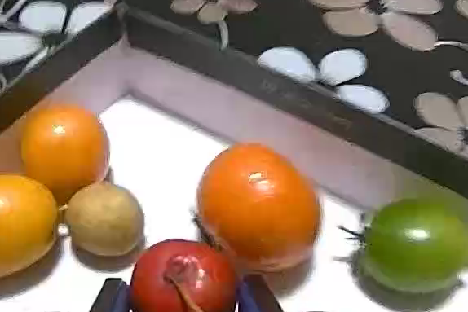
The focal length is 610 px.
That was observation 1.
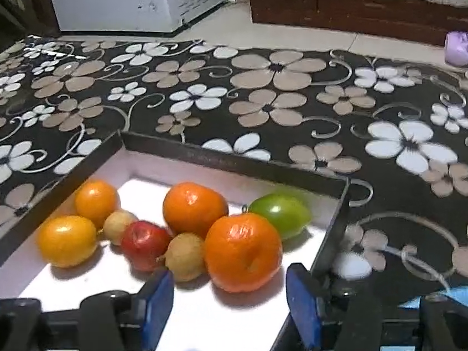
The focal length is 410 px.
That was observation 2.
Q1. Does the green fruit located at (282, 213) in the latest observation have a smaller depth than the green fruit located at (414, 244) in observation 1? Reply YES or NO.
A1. NO.

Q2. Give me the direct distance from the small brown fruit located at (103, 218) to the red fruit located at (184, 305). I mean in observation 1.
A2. Roughly 2 inches.

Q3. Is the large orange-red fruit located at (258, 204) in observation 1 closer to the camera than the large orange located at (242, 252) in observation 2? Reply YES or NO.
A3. YES.

